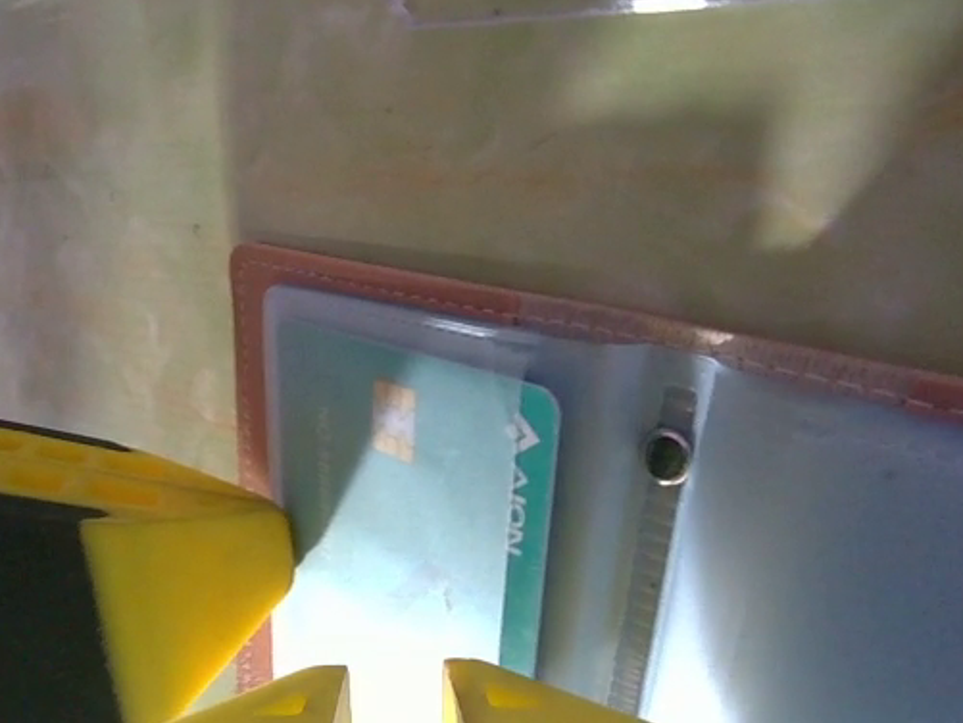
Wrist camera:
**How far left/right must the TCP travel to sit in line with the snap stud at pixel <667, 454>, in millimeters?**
right: 32 mm

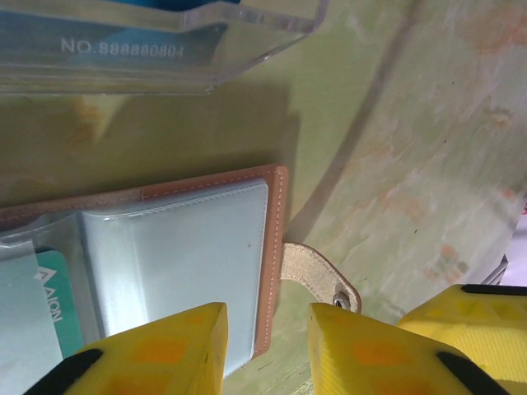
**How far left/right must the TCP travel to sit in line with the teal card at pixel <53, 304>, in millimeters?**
left: 58 mm

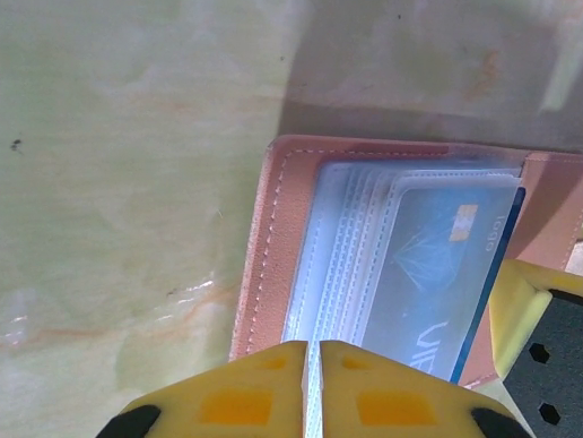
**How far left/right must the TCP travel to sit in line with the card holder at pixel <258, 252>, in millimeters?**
left: 14 mm

